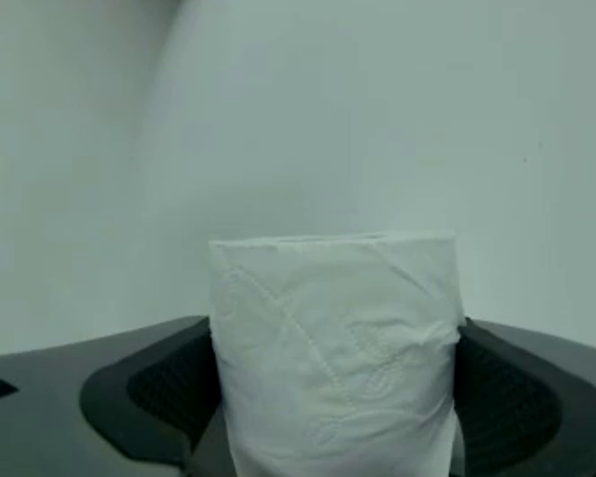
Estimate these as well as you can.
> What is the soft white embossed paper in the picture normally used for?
Paper like this is normally used for wiping and cleaning.
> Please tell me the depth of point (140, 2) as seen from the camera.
901 mm.
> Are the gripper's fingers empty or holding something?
Holding something
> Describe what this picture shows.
A gripper with two dark fingers is holding a white, embossed piece of soft paper that looks like a tissue roll, in front of a plain pale background.
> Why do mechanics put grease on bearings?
Grease reduces friction and wear so the bearings turn smoothly.
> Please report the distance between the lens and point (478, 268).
101 mm.
